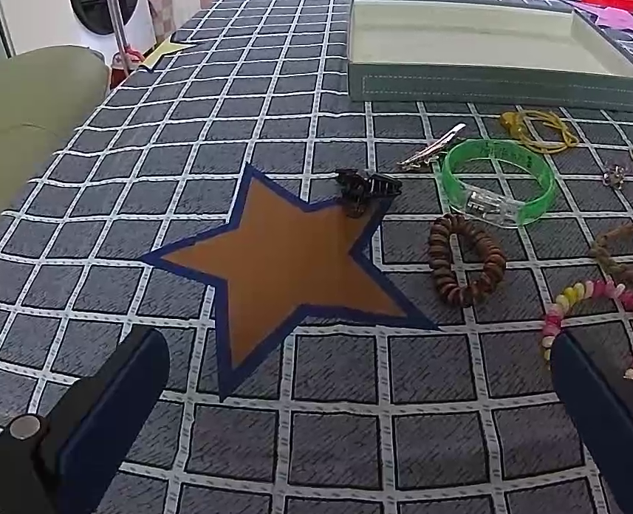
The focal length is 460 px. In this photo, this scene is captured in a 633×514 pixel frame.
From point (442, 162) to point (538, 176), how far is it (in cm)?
6.6

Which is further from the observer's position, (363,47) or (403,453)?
(363,47)

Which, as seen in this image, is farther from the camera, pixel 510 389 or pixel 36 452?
pixel 510 389

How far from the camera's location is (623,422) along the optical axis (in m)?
0.067

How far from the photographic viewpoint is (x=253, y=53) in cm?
44.9

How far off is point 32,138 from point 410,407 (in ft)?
2.014

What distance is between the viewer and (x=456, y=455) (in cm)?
16.6

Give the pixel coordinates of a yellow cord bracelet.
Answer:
(541,131)

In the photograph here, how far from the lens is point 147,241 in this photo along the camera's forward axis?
0.263m

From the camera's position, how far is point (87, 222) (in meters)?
0.280

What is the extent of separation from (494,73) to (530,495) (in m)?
0.306

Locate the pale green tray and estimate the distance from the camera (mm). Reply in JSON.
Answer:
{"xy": [501, 90], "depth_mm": 335}

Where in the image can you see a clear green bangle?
[501,182]

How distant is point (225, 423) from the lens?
7.25 inches

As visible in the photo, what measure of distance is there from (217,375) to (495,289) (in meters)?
0.133

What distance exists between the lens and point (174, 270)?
0.804 ft

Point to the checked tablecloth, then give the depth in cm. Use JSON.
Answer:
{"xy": [353, 492], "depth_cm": 16.1}

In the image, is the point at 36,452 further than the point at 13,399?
No

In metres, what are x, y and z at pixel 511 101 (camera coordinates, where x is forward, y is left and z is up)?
(0.341, -0.163, 0.128)

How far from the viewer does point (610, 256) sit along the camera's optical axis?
0.216 meters

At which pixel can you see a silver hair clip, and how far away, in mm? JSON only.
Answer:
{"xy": [430, 147], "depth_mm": 297}

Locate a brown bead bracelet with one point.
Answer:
(467, 260)

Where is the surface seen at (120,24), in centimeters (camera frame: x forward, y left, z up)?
(125.7, 66.4, 73.4)
